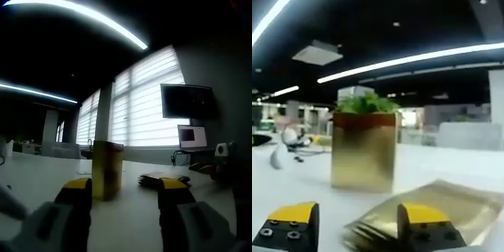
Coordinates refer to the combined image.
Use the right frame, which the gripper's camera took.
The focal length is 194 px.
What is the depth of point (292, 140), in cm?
94.7
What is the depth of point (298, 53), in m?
4.25
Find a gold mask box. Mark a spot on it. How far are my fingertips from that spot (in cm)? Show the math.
Where the fingertips would meet: pixel (371, 196), depth ≈ 12.8 cm
Gold mask box: pixel (365, 149), depth ≈ 34.8 cm
Forward = object depth − fingertip depth = 34.8 − 12.8 = 22.0 cm
Right of the fingertips ≈ 0.7 cm
Down from the fingertips ≈ 0.3 cm
Straight-line distance = √(forward² + right² + down²) = √(22.0² + 0.7² + 0.3²) = 22.0 cm
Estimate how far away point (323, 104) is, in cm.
552.5
